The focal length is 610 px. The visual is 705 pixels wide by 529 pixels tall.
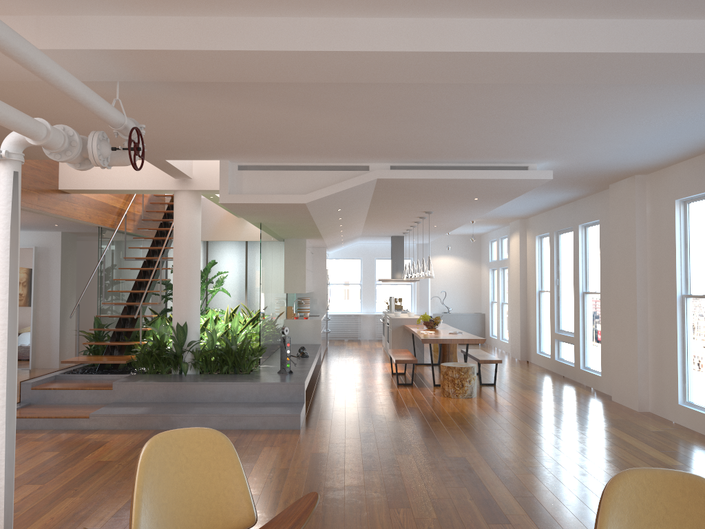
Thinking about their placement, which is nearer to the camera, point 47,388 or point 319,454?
point 319,454

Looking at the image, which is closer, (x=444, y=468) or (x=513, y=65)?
(x=513, y=65)

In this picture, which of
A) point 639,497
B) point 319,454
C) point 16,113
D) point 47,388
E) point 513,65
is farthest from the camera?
point 47,388

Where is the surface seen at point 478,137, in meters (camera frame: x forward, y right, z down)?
(5.25, 1.08, -1.09)

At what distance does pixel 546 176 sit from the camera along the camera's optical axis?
20.5ft

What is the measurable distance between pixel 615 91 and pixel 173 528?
3652 mm

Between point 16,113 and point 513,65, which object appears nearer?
point 16,113

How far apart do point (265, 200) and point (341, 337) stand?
33.5 ft

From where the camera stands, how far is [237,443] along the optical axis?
5.53 meters

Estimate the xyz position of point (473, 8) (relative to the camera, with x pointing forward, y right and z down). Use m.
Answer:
(3.01, 0.60, -1.26)

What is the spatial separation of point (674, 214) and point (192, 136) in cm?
494

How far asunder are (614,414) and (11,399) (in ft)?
19.6

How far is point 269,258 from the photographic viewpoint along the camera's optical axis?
355 inches

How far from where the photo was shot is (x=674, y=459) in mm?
5034

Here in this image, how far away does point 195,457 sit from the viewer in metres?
2.90

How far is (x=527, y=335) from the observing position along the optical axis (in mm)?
11660

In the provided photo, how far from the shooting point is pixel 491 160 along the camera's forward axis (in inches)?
246

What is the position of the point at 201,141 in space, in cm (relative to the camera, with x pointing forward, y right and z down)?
(543, -134, -109)

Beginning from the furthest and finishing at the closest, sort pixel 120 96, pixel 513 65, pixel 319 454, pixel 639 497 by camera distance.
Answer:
pixel 319 454 → pixel 120 96 → pixel 513 65 → pixel 639 497

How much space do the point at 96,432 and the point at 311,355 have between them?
3861 mm

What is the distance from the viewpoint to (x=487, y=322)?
14910 millimetres

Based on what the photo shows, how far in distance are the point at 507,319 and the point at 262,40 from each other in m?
11.3

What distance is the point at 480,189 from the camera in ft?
22.9
